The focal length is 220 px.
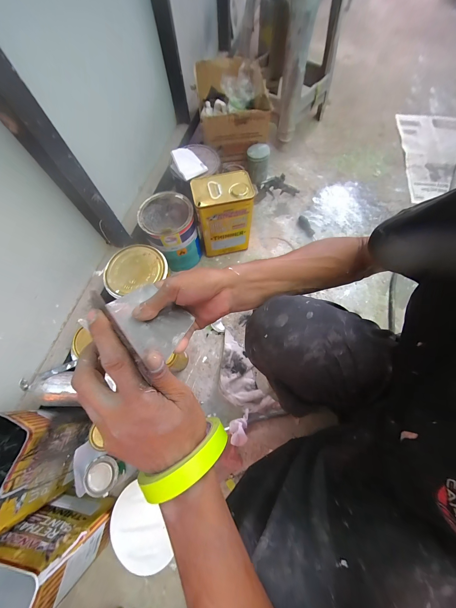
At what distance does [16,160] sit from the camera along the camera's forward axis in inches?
18.41

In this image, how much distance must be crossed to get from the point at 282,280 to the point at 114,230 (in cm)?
50.4

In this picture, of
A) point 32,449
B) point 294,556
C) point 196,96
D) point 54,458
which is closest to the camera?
point 294,556

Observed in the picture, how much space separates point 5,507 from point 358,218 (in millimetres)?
1214

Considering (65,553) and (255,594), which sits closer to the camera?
(255,594)

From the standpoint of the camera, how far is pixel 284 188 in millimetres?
853

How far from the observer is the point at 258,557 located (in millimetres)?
219

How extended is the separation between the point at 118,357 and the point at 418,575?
0.417 m

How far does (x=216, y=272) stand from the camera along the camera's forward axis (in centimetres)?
27.4

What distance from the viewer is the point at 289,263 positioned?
0.319 meters

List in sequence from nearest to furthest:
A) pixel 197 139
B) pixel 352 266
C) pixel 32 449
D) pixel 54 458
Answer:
1. pixel 352 266
2. pixel 32 449
3. pixel 54 458
4. pixel 197 139

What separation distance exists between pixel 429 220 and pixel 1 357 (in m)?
0.941

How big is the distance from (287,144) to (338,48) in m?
0.530

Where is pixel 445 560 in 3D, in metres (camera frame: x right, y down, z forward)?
(0.261, 0.308, 0.260)

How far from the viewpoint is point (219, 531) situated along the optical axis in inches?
7.39

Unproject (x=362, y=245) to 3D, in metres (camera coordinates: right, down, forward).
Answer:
(0.221, -0.096, 0.356)

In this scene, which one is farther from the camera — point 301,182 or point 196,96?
point 301,182

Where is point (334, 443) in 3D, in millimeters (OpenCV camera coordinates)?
(162, 211, 329)

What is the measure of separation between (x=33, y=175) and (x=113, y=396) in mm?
596

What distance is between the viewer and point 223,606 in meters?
0.164

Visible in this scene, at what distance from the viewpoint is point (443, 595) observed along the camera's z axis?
25.0 centimetres

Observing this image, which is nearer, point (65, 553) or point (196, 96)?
point (65, 553)

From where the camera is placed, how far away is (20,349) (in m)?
0.612
